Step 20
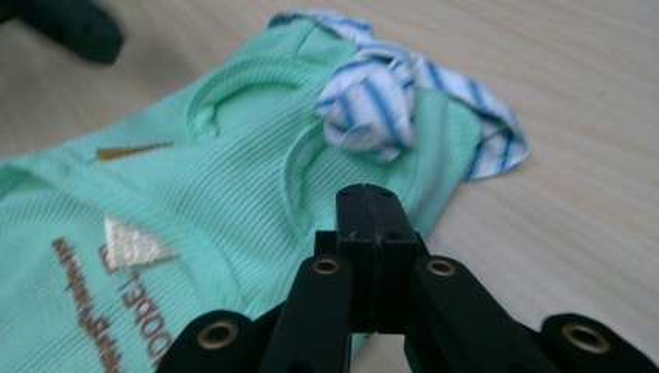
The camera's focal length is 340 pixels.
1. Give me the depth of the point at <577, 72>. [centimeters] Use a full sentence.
From where the picture was taken, the point at <577, 72> is about 17.9 centimeters away.
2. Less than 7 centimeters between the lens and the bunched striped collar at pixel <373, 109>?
no
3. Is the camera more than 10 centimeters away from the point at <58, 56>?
yes
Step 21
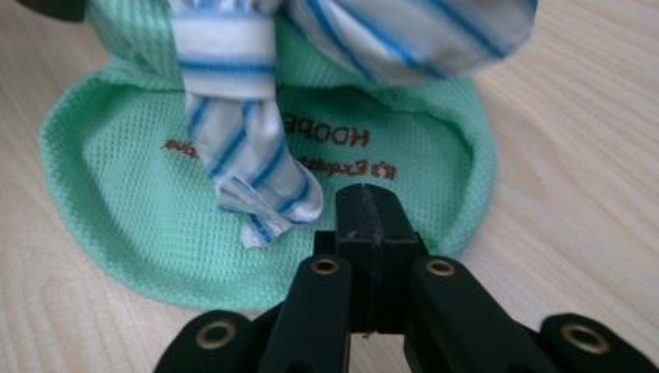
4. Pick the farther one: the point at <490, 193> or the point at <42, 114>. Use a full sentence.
Depth comparison of the point at <490, 193> and the point at <42, 114>: the farther is the point at <42, 114>.
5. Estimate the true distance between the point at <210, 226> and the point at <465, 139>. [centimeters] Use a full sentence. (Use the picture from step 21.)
The distance of the point at <210, 226> from the point at <465, 139> is about 11.0 centimeters.
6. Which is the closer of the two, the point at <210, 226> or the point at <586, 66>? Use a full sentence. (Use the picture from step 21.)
For the point at <210, 226> versus the point at <586, 66>, closer to the camera is the point at <210, 226>.
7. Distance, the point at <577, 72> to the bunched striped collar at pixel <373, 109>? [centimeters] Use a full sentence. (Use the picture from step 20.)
A straight line from the point at <577, 72> to the bunched striped collar at pixel <373, 109> would be 13.4 centimeters long.
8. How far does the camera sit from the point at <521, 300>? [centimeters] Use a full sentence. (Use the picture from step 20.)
The estimated depth of the point at <521, 300> from the camera is 12.9 centimeters.
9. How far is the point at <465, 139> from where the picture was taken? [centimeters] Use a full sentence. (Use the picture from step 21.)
The depth of the point at <465, 139> is 14.1 centimeters.
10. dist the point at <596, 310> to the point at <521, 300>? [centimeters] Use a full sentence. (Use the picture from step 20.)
Taking depth into account, the point at <596, 310> and the point at <521, 300> are 2.6 centimeters apart.
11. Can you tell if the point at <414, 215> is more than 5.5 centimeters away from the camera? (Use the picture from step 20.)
yes
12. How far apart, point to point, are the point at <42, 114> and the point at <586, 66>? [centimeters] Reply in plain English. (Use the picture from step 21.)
Straight-line distance, the point at <42, 114> to the point at <586, 66>: 25.9 centimeters.
